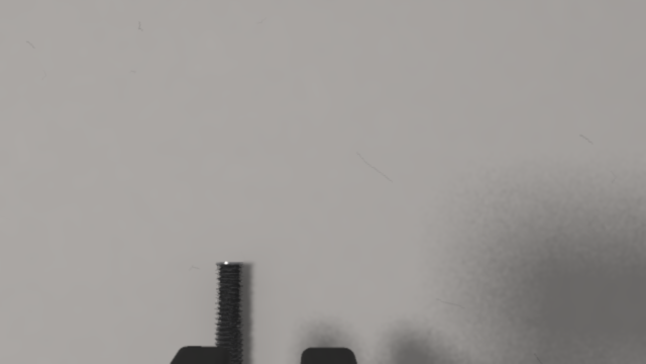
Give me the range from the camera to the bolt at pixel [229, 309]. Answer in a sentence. Looking through the camera, the bolt at pixel [229, 309] is about 14.2 cm away.
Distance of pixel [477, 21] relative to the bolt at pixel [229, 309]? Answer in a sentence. Going straight from the bolt at pixel [229, 309] to pixel [477, 21] covers 10.7 cm.
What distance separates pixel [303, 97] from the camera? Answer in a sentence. The camera's distance to pixel [303, 97] comes out to 15.9 cm.
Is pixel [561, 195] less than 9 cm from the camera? No
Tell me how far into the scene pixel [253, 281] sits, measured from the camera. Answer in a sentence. Measured from the camera, pixel [253, 281] is 15.1 cm away.
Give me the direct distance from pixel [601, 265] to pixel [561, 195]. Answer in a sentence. Taking depth into account, pixel [601, 265] and pixel [561, 195] are 2.0 cm apart.
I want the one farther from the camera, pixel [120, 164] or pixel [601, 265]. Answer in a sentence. Checking pixel [120, 164] against pixel [601, 265], the farther from the camera turns out to be pixel [120, 164].
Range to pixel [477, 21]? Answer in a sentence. Seen from the camera, pixel [477, 21] lies at a depth of 15.7 cm.
